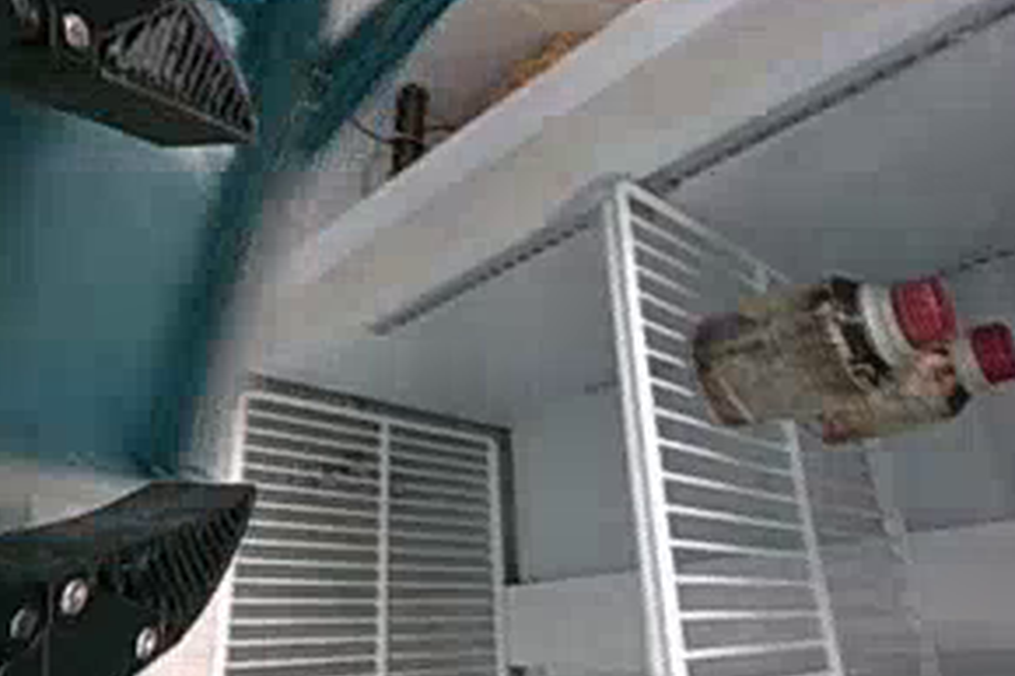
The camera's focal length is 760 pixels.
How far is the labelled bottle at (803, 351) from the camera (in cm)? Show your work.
Actual span ≈ 12.8 cm
Opposite edges: (698, 378), (953, 314)
Apparent span = √((953 - 698)² + (378 - 314)²) = 263 px
Depth = focal length · actual span / apparent span = 760 · 12.8 / 263 = 37.0 cm
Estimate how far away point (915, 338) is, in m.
0.369
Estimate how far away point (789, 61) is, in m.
0.377
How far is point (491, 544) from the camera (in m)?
0.888
